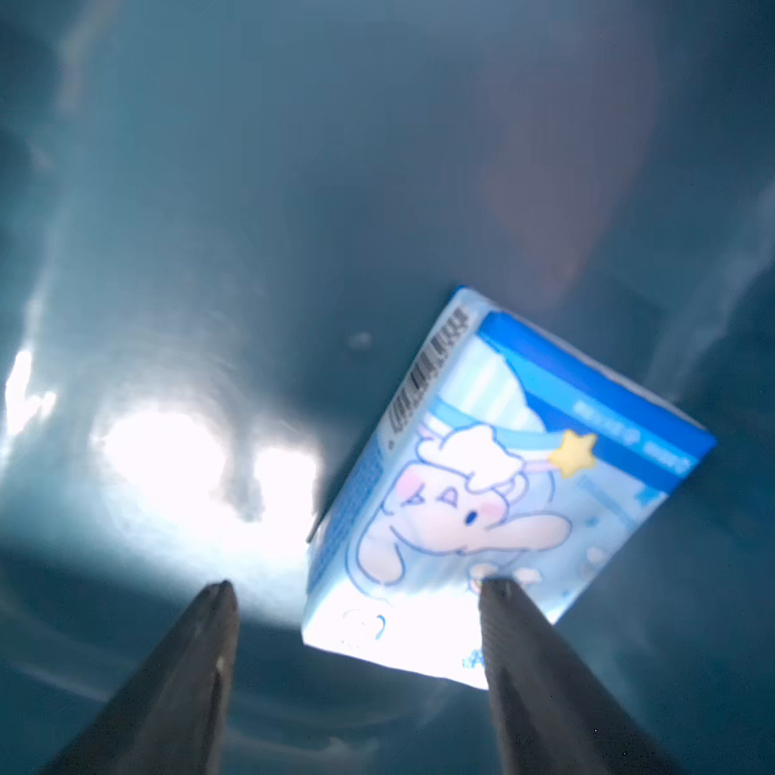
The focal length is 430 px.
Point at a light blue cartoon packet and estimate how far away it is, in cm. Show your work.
Position in the image: (522, 458)
Endpoints: (409, 669), (589, 359)
Size in the image = √((589 - 409)² + (669 - 359)²) = 358 px
Real size ≈ 7.4 cm
Depth = focal length × real size / size in the image = 430 × 7.4 / 358 = 8.9 cm
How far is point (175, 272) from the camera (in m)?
0.087
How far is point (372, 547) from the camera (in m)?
0.088
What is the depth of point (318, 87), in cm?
7.8
